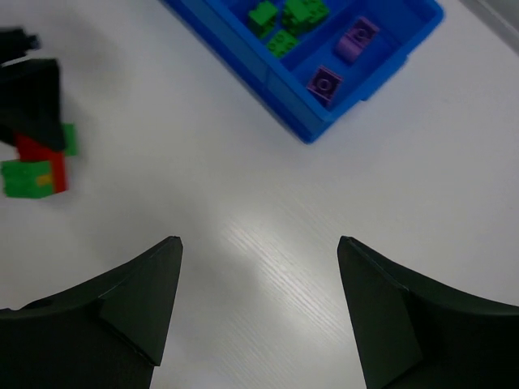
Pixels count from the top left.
does the tool need to go right to center on the purple lego at x=361, y=34
True or false?
Answer:
true
How far is it from the fingertips to the green lego at x=262, y=18?
Answer:
about 32.5 centimetres
Give the distance from the end effector fingertips to the bright-blue compartmented plastic tray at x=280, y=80.
Answer:
about 22.4 centimetres
